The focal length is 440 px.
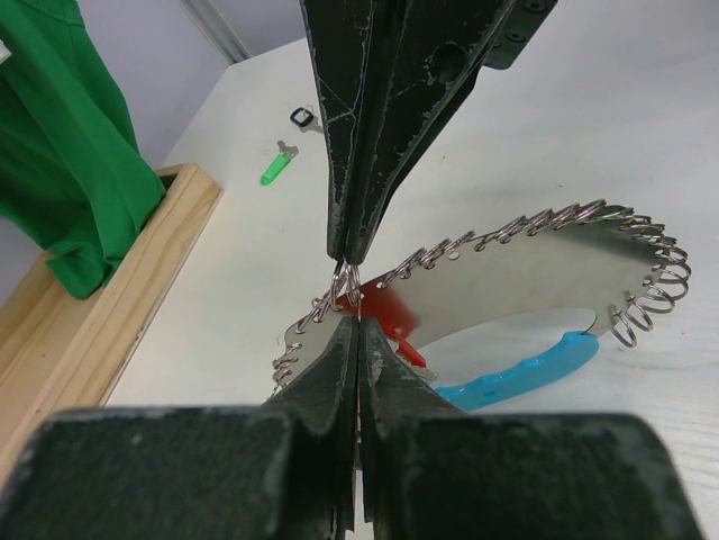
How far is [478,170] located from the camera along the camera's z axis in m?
0.357

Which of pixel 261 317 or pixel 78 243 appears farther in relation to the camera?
pixel 78 243

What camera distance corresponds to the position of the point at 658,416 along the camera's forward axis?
21.1 centimetres

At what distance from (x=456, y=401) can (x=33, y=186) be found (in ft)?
1.754

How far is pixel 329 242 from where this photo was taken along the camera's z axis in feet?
0.477

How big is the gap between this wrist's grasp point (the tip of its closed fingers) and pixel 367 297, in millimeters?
17

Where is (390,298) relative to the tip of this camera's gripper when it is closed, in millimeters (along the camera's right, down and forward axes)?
(11, -8, 16)

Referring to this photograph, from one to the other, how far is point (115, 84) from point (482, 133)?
1.191 ft

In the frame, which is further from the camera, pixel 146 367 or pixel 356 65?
pixel 146 367

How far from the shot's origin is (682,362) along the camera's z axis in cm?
21.9

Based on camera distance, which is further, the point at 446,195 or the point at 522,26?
the point at 446,195

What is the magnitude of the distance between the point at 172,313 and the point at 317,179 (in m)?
0.202

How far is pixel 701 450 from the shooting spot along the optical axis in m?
0.197

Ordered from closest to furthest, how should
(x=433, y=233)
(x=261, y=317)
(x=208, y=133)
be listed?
(x=433, y=233)
(x=261, y=317)
(x=208, y=133)

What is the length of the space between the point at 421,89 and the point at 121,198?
0.435m

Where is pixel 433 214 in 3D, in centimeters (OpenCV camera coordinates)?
(5.4, -4.4, 35.4)

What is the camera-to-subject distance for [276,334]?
361 millimetres

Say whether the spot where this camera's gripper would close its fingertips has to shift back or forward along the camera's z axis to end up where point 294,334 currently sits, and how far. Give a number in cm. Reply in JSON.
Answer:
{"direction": "forward", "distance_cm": 2.1}

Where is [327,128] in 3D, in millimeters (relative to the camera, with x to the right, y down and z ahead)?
(-10, -37, 114)

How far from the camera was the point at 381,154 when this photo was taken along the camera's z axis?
0.378ft

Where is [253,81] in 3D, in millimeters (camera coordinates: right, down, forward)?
(-178, -294, 686)

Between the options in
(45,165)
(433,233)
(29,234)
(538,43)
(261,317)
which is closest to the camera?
(433,233)

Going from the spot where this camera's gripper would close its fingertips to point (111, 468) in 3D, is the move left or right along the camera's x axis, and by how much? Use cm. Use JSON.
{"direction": "left", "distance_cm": 1.6}

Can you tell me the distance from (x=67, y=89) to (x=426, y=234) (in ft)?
1.120

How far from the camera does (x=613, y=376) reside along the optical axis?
0.230m

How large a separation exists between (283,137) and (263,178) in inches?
2.84

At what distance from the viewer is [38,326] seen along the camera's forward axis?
550 mm
